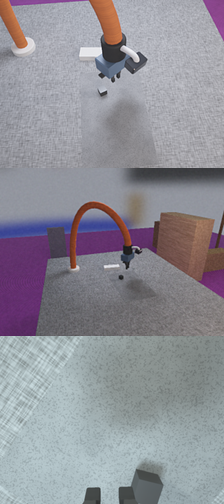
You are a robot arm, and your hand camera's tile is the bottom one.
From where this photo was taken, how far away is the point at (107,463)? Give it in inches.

About 8.4 in

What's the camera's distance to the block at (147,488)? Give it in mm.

About 193 mm

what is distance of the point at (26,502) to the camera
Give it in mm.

About 221 mm

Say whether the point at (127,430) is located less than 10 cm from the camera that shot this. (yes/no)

No

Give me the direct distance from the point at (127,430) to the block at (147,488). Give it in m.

About 0.058 m

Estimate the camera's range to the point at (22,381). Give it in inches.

About 7.9 in

